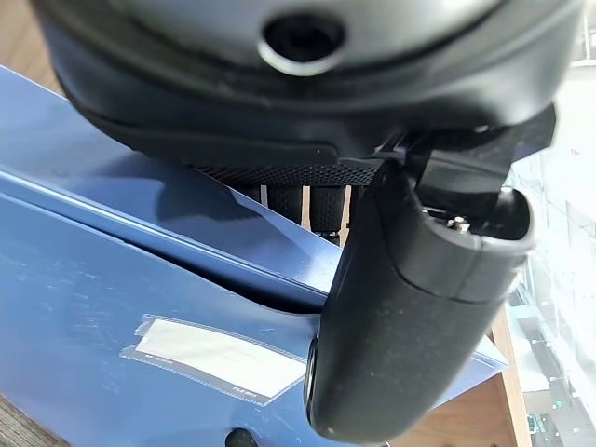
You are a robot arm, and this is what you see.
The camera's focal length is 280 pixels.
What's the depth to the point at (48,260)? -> Approximately 8.6 cm.
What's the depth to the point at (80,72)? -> Approximately 4.7 cm.
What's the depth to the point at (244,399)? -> Approximately 12.9 cm.
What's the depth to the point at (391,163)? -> Approximately 6.3 cm.
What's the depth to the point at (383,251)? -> Approximately 5.7 cm.
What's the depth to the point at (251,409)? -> Approximately 13.4 cm.
